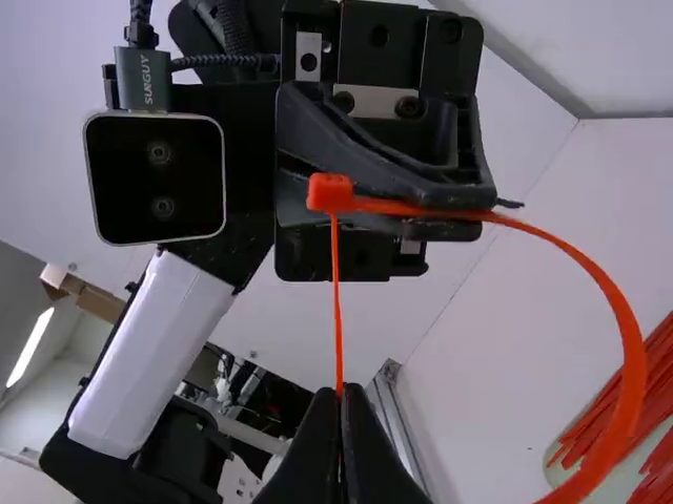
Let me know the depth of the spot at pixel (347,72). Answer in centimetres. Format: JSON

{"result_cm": 14.2}

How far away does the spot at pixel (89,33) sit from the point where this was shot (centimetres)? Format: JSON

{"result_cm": 68.8}

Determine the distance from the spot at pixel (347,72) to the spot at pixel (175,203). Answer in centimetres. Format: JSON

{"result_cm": 7.4}

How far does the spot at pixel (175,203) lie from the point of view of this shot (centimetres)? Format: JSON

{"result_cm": 13.7}

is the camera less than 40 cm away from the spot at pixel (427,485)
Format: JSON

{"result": false}

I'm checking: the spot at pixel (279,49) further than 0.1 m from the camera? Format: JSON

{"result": true}

